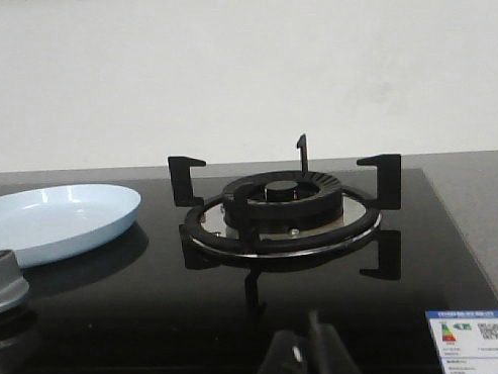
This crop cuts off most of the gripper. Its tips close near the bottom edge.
Identify whether the burner at (290, 212) is left or right of the gripper in the image.

Confirmed: left.

Side of the blue-and-white label with respect to the end effector: left or right?

right

How much distance separates the camera from the burner at (290, 212)? Answer in mm.

405 millimeters or so.

You're trying to reach the plate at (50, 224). Move left or right?

The answer is left.

find the forward offset of the plate from the fingertips along the approach axis
Answer in mm.

360 millimeters along the approach axis.

How far is the blue-and-white label in front of your fingers, counting only the direction they point? Answer in mm.

121 millimeters along the approach axis.

